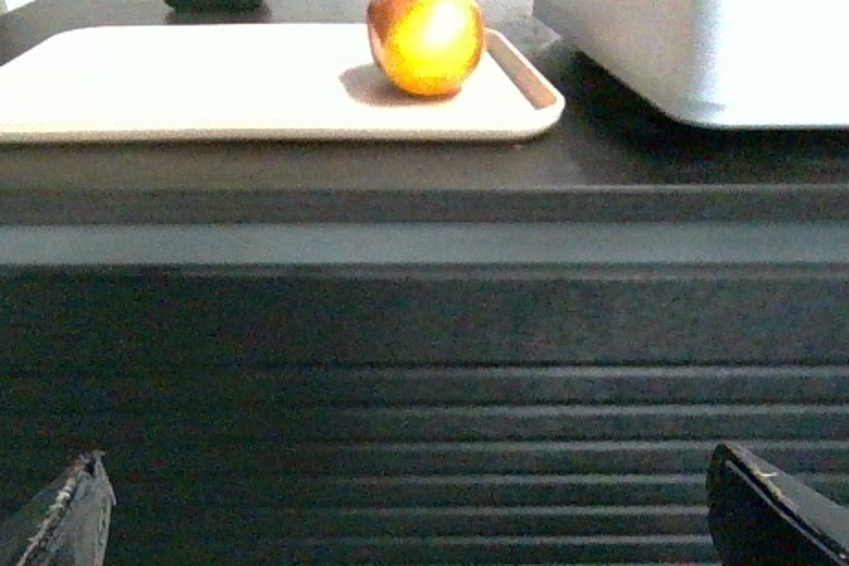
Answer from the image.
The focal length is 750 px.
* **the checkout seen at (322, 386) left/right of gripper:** left
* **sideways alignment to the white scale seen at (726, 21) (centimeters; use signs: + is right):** +15
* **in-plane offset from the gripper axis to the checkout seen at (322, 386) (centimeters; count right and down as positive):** (-2, +13)
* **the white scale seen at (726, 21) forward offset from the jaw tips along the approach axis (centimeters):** 24
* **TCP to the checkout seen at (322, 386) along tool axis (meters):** 0.20
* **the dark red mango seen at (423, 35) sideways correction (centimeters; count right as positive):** +4
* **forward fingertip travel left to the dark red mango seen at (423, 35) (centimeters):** 33
